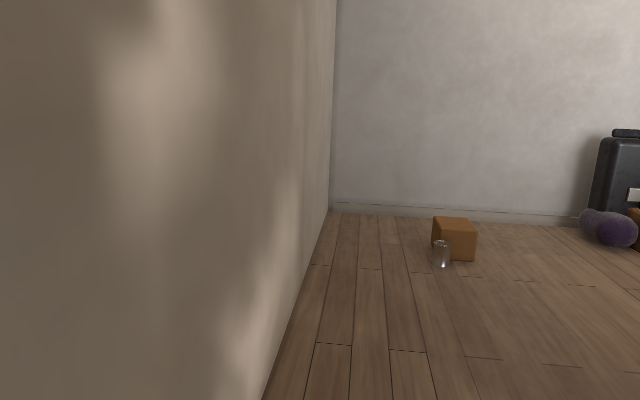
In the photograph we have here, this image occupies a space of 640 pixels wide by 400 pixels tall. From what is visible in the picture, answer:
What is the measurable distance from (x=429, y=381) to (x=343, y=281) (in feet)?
2.629

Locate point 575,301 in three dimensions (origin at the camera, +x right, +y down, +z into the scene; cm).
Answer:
(124.1, 49.3, 202.8)

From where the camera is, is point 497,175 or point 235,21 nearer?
point 235,21

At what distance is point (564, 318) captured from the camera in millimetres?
1863

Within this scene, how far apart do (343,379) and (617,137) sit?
265.1cm

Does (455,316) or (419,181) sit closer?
(455,316)

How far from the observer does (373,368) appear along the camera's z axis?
146.8cm

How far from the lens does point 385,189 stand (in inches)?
132.58

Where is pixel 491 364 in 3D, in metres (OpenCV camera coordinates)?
(0.623, 0.597, 1.516)

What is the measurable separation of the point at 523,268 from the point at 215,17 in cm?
227.6

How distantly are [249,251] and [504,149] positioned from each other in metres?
2.719

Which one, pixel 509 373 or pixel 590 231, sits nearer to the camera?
pixel 509 373

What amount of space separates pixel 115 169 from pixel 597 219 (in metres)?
3.185

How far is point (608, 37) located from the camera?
2.936 metres

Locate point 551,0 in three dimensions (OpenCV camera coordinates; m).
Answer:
(1.619, -1.395, 2.921)

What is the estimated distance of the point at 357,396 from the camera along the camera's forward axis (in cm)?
132.8

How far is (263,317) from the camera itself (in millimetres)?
1259

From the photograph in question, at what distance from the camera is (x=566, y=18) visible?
115.62 inches

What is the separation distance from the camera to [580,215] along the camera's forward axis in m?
3.045

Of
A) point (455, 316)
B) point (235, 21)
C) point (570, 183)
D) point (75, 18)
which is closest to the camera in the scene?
point (75, 18)

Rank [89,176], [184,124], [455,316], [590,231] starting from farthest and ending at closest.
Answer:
1. [590,231]
2. [455,316]
3. [184,124]
4. [89,176]

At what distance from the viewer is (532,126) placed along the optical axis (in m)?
3.132

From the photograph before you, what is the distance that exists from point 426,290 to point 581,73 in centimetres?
213.3
